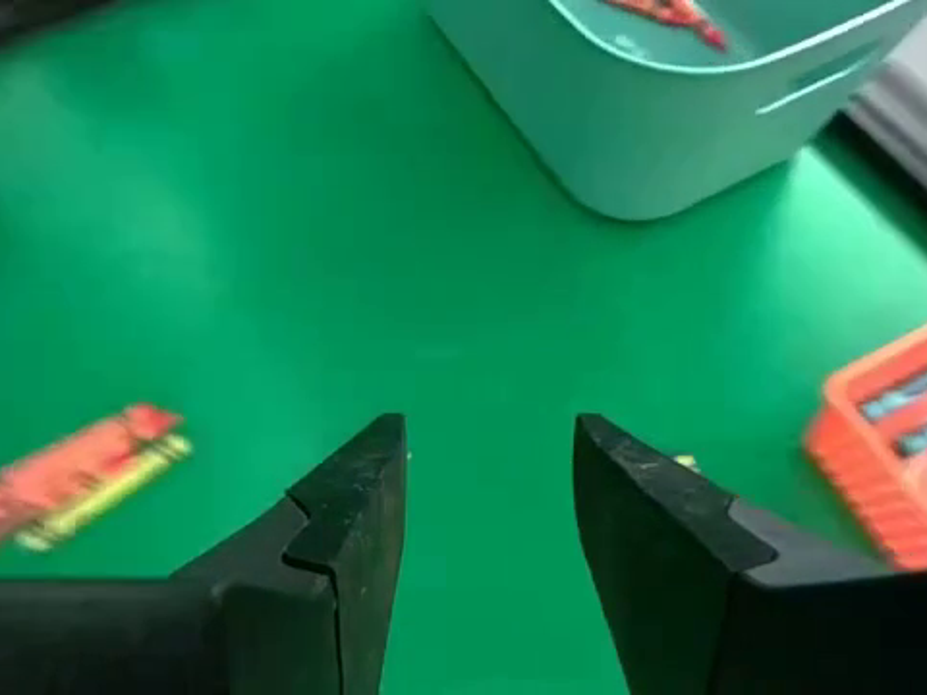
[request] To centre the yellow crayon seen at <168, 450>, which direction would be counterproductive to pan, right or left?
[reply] right
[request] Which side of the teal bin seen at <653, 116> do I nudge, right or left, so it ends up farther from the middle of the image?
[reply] left
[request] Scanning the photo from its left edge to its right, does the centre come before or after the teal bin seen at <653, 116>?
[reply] before
